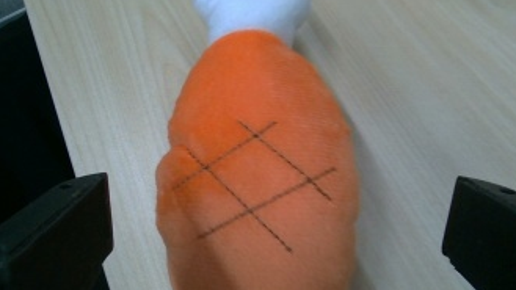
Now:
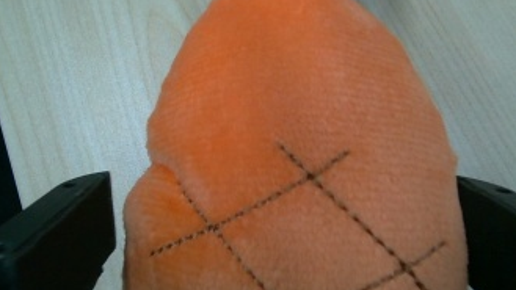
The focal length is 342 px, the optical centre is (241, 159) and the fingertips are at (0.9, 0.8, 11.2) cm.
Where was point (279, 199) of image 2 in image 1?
[240, 148]
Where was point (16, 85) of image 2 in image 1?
[76, 117]
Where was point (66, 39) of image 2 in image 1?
[109, 85]
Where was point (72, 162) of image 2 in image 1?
[116, 165]
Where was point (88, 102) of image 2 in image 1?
[125, 124]
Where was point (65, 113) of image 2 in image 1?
[110, 133]
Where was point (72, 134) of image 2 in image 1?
[115, 145]
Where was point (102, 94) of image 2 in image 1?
[135, 118]
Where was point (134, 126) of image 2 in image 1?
[157, 137]
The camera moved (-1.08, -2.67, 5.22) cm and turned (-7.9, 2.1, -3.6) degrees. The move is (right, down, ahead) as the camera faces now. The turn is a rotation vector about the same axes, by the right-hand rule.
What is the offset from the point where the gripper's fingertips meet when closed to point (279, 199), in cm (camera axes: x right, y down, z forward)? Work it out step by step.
Match in image 1: (240, 148)
Lens distortion: small
Corrected for the turn = (240, 148) rotated by (7.9, -2.1, 3.6) degrees = (230, 100)
Disparity in y = 100 - 199 = -99 px
Pixels from centre = 100 - 159 = -59 px
Depth = (focal length · move down - pixels from centre · move ahead) / disparity = (342 · (-2.67) - (-59) · 5.22) / (-99) = (-913.14 - (-307.98)) / (-99) = -605.16 / (-99) = 6.1 cm
Right of the camera = (x - centre x) · depth / focal length = (279 - 241) · 6.1 / 342 = 0.7 cm
Down from the camera = (y - centre y) · depth / focal length = (199 - 159) · 6.1 / 342 = 0.7 cm
From the fingertips = (right, down, depth) - fingertips = (0.7, 0.7, 6.1) - (0.9, 0.8, 11.2) = (-0.2, -0.1, -5.1) cm
Would the fingertips close on that exact spot? maybe
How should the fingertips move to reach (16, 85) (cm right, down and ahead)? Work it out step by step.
Match in image 1: (76, 117)
Lens distortion: small
Corrected for the turn = (76, 117) rotated by (7.9, -2.1, 3.6) degrees = (60, 55)
Disparity in x = 60 - 16 = 44 px
Pixels from centre = 60 - 241 = -181 px
Depth = (focal length · move right - pixels from centre · move ahead) / disparity = (342 · (-1.08) - (-181) · 5.22) / 44 = (-369.36 - (-944.82)) / 44 = 575.46 / 44 = 13.1 cm
Right of the camera = (x - centre x) · depth / focal length = (16 - 241) · 13.1 / 342 = -8.6 cm
Down from the camera = (y - centre y) · depth / focal length = (85 - 159) · 13.1 / 342 = -2.8 cm
From the fingertips = (right, down, depth) - fingertips = (-8.6, -2.8, 13.1) - (0.9, 0.8, 11.2) = (-9.5, -3.6, 1.9) cm
Would the fingertips close on that exact spot? no
